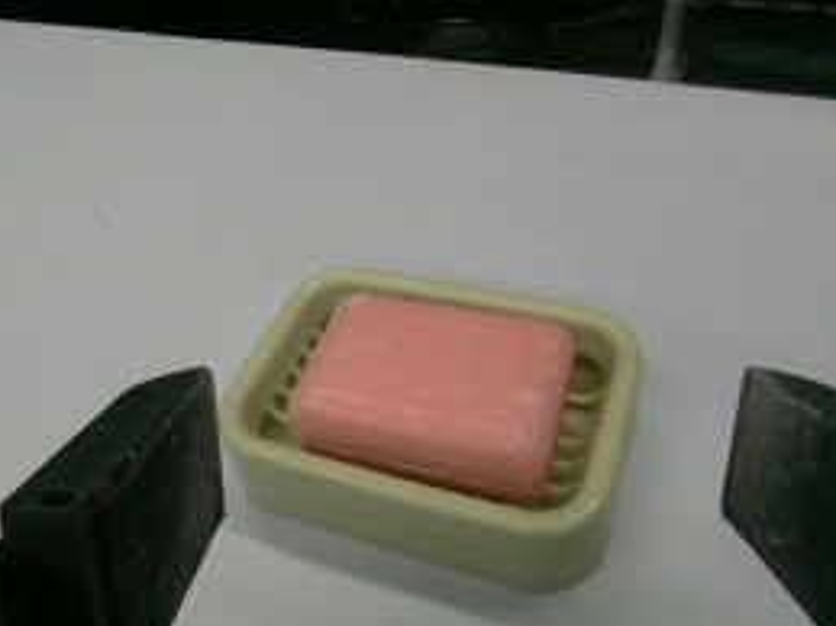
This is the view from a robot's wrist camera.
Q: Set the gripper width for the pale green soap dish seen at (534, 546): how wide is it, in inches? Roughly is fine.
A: 5 inches
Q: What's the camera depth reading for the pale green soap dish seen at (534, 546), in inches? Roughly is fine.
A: 7 inches
